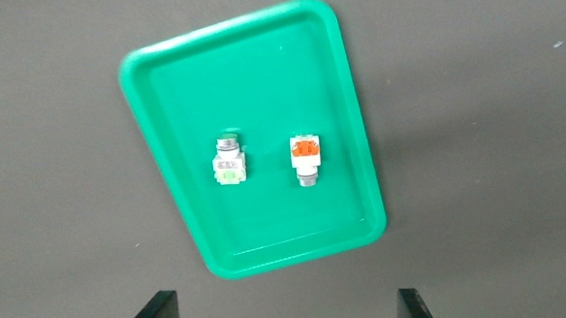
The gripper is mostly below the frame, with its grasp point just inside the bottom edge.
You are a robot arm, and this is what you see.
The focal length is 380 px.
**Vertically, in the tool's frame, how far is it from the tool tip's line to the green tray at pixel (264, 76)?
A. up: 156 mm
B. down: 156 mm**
A

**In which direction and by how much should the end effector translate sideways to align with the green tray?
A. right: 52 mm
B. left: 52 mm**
B

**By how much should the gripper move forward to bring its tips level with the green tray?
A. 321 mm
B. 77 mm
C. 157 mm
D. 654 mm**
A

